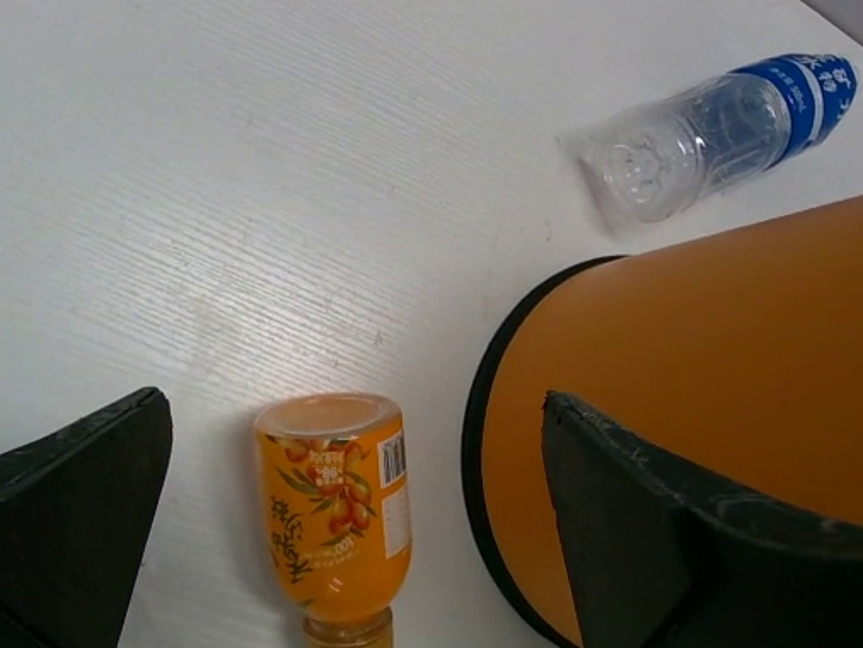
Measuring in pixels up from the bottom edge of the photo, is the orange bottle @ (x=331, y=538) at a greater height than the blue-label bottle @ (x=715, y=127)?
No.
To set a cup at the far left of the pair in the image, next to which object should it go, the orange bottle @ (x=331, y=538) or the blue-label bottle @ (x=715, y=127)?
The orange bottle.
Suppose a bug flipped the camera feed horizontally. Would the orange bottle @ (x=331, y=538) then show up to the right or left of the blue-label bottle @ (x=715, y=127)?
Right.
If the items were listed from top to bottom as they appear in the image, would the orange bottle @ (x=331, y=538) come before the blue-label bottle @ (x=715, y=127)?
No.
